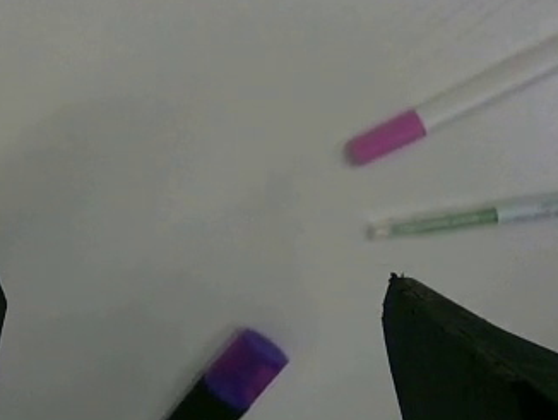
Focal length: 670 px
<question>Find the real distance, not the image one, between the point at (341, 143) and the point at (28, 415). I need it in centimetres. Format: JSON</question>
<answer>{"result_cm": 20.3}</answer>
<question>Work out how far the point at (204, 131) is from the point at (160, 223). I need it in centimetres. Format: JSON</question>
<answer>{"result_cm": 4.7}</answer>
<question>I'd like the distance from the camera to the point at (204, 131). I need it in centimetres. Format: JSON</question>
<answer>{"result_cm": 28.7}</answer>
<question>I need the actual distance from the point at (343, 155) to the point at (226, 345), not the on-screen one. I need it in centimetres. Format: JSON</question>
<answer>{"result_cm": 10.5}</answer>
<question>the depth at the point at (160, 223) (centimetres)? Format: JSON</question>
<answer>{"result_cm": 29.8}</answer>
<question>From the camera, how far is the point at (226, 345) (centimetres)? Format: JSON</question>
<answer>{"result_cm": 31.7}</answer>
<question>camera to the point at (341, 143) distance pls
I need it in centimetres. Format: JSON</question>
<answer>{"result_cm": 29.1}</answer>
